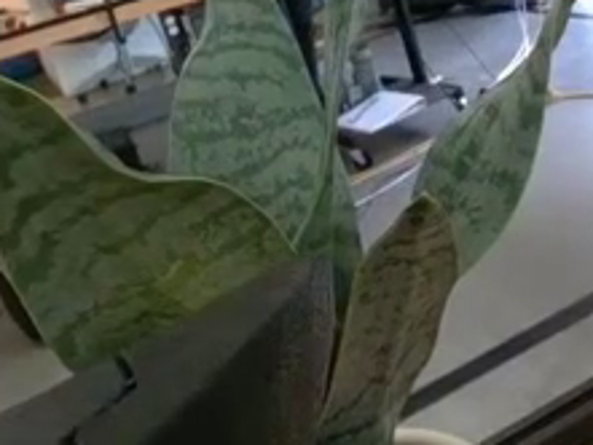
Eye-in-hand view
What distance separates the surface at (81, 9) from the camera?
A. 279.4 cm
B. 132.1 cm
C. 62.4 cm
A
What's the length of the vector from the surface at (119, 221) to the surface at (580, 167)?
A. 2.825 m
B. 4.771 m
A
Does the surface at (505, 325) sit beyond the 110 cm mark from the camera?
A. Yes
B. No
A
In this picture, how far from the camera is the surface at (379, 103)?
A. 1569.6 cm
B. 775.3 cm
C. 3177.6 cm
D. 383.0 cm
D
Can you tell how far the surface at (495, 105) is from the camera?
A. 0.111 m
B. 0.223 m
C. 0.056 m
B
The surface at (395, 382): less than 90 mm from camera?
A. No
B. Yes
A
